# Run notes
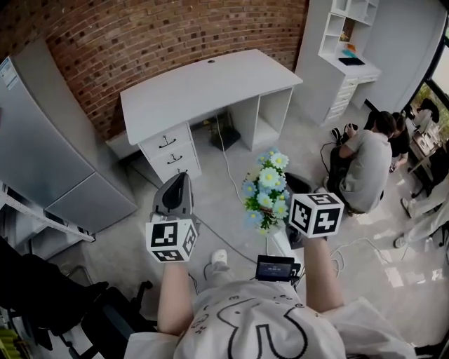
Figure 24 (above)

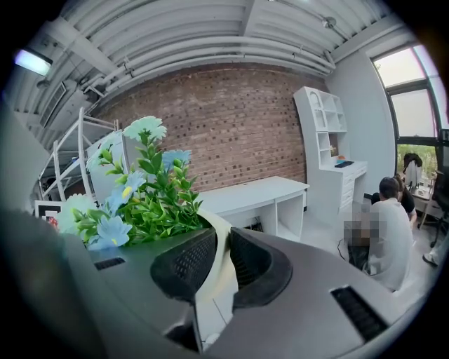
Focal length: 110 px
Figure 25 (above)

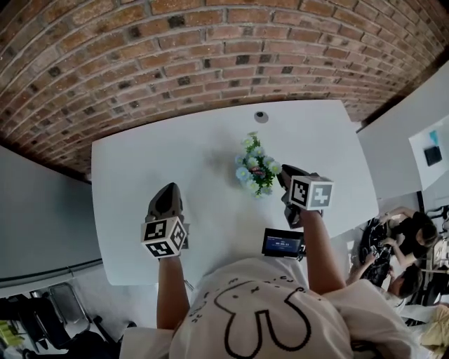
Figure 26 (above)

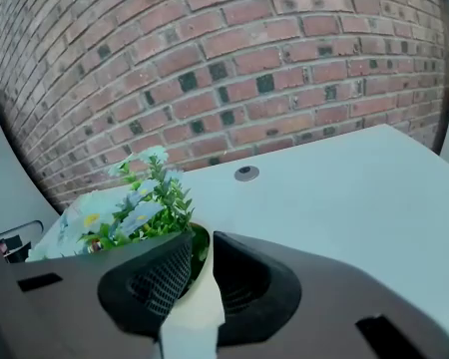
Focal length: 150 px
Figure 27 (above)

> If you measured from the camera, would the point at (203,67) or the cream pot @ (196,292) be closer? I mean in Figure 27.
the cream pot @ (196,292)
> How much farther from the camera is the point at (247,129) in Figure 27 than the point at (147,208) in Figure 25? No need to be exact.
11 inches
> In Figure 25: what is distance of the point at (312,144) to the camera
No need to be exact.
46 inches
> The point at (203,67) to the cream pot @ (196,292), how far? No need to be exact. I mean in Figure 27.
17 inches
